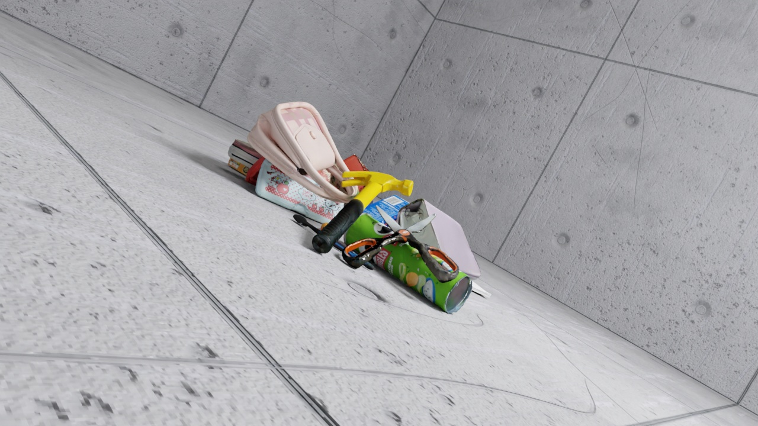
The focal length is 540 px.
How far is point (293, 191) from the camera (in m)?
1.046
